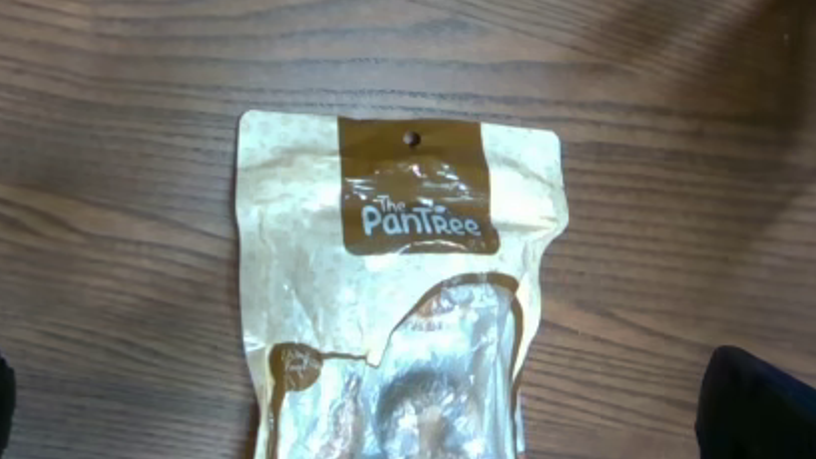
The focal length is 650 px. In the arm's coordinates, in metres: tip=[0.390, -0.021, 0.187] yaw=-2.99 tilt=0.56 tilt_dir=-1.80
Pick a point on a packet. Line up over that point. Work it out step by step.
Packet: pixel (400, 212)
Spot straight below the gripper: (244, 258)
Offset right in the picture ~ 0.070 m
Offset up in the picture ~ 0.020 m
Picture right, in the arm's axes = (cos(yaw), sin(yaw)) = (cos(-2.99), sin(-2.99)) = (-0.989, -0.151)
Picture up, in the arm's axes = (-sin(yaw), cos(yaw)) = (0.151, -0.989)
Move = offset right * picture right + offset up * picture up = 0.070 * (-0.989, -0.151) + 0.020 * (0.151, -0.989) = (-0.066, -0.030) m
Target = tip + move = (0.390, -0.021) + (-0.066, -0.030) = (0.324, -0.051) m
Distance to move = sqrt((-0.066)**2 + (-0.030)**2) = 0.072 m
Already lined up (within 0.02 m)? 0.072 >= 0.02, so no
